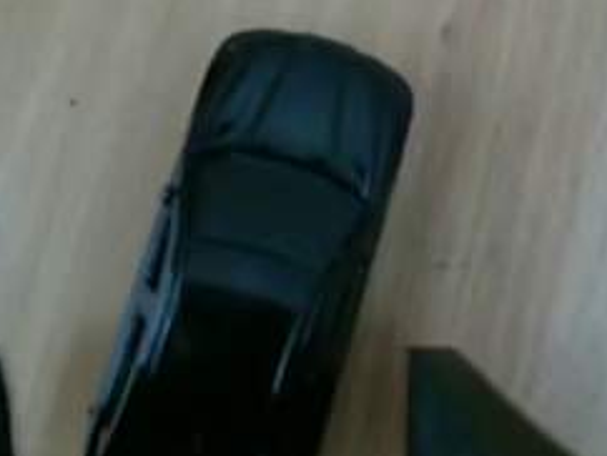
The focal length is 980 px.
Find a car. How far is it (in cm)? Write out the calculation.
Position in the image: (206, 414)
Opposite edges: (138, 273), (349, 338)
Apparent span = sqrt((349 - 138)^2 + (338 - 273)^2) = 221 px
Real span ≈ 2.7 cm
Distance = focal length * real span / apparent span = 980 * 2.7 / 221 = 12.0 cm
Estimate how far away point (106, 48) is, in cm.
14.1
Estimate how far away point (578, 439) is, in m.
0.13
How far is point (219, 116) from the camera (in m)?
0.12
